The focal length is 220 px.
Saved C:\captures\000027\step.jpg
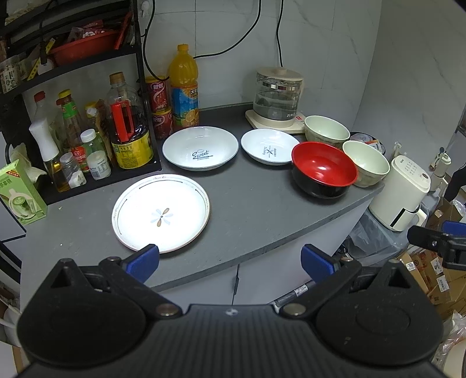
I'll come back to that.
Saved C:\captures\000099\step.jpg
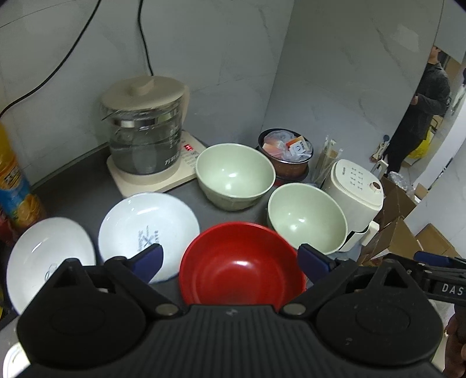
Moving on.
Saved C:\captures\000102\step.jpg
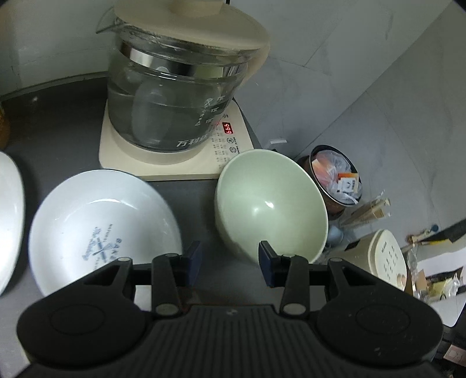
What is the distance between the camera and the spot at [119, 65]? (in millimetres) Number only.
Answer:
152
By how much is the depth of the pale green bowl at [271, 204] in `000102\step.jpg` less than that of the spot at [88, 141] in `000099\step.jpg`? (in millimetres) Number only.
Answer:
96
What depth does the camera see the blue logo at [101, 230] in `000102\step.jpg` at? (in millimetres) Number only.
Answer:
211
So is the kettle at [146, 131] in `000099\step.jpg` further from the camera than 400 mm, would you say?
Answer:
no
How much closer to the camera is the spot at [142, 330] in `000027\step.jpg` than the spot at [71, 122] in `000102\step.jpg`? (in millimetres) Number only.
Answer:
205
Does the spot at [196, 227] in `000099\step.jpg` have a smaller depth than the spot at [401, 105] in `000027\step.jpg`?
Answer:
yes
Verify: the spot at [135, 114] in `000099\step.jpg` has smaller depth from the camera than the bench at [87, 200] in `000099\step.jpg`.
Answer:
yes
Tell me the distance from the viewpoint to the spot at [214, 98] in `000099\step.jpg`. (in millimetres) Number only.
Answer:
675
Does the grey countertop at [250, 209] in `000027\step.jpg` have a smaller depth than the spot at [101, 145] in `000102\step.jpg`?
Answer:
no
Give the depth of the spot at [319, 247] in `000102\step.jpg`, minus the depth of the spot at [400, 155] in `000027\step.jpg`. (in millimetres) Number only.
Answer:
-562
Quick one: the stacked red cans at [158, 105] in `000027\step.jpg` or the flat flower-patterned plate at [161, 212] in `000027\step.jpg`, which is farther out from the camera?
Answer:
stacked red cans
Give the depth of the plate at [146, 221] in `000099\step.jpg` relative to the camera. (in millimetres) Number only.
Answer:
367
